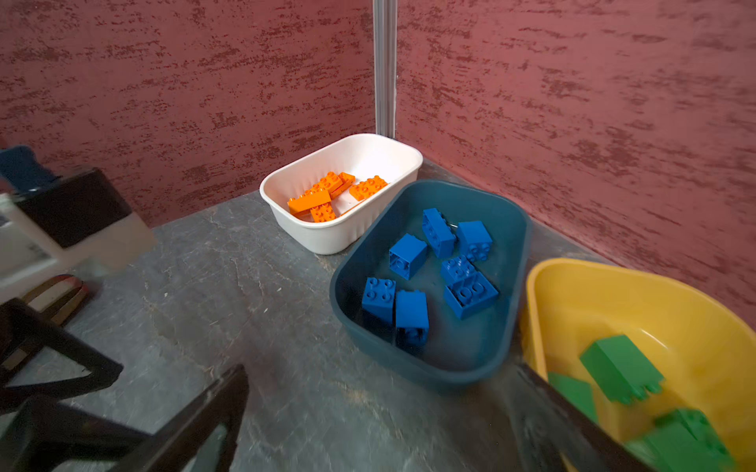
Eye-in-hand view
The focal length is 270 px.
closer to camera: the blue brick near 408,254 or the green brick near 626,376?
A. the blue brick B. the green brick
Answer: B. the green brick
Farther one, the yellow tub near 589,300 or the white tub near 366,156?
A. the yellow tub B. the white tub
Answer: B. the white tub
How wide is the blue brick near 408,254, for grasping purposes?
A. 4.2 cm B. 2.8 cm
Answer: A. 4.2 cm
